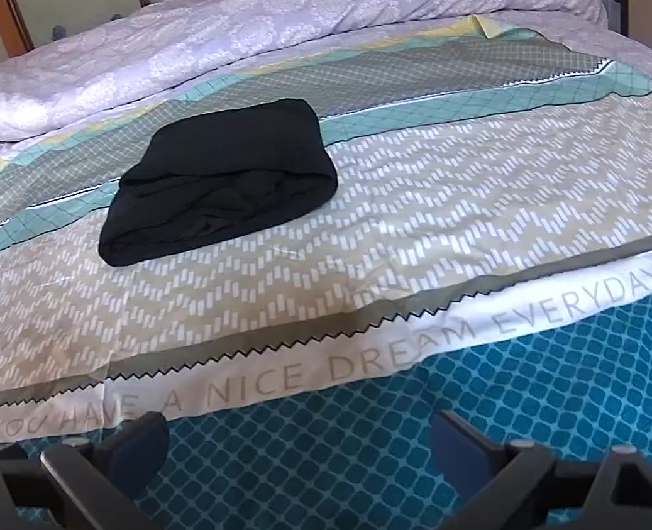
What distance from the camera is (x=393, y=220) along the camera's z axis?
367mm

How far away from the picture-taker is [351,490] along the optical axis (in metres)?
0.20

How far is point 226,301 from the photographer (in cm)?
32.8

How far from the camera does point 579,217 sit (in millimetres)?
333

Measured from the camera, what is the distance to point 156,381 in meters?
0.28

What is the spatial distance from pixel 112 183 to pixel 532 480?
59.2 cm

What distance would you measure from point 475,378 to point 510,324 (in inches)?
1.78

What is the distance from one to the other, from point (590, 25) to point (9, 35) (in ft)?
7.79

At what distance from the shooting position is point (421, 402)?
0.23 m

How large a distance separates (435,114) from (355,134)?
0.330ft

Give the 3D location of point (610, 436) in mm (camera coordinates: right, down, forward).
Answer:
(146, 82, 194)

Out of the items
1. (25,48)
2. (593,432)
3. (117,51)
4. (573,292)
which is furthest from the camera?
(25,48)

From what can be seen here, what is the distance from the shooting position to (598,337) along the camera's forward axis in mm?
242

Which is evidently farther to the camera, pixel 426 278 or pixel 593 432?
pixel 426 278

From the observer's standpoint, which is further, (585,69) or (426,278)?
(585,69)

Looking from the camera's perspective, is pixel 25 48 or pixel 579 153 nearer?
pixel 579 153

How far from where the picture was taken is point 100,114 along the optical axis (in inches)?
35.30

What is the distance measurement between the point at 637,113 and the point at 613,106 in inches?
1.37

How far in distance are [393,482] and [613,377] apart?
134mm

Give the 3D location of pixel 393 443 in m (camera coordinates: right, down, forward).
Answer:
(0.034, 0.087, 0.218)

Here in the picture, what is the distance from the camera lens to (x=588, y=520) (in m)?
0.06

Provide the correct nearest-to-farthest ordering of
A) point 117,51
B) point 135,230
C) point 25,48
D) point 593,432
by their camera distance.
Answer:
point 593,432, point 135,230, point 117,51, point 25,48

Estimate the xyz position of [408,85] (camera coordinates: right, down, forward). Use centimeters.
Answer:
(11.2, -24.2, 59.4)
